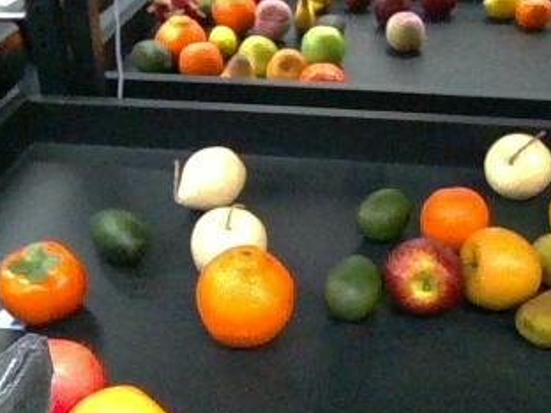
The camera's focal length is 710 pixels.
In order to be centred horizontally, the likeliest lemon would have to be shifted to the left.
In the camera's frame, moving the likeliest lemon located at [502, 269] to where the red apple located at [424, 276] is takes 8.2 centimeters to the left, 0.7 centimeters down and 0.4 centimeters back.
